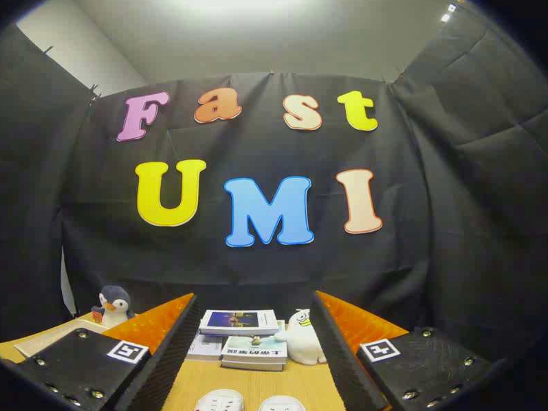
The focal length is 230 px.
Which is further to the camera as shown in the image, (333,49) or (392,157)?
(333,49)

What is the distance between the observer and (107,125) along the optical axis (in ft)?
3.125

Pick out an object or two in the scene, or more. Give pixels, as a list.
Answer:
- wooden table (304, 381)

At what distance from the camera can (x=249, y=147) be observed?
0.982 metres

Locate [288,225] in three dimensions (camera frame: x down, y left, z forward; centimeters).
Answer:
(9.6, -6.1, 93.1)

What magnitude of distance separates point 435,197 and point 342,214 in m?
0.467

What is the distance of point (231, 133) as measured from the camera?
3.247 ft

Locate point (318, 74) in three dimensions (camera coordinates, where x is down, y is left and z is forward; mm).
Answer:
(-875, -278, 1096)

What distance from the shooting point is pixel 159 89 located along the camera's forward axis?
1.024m

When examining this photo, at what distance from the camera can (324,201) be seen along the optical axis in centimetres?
95.1

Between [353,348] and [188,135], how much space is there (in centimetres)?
110.6

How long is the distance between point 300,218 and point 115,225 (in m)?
0.858

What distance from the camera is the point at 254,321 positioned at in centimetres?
61.0

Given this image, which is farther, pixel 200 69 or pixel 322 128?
pixel 200 69

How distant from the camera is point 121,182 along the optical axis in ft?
2.985

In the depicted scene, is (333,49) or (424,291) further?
(333,49)

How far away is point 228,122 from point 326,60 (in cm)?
183.6

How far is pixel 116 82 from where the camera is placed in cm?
161.2
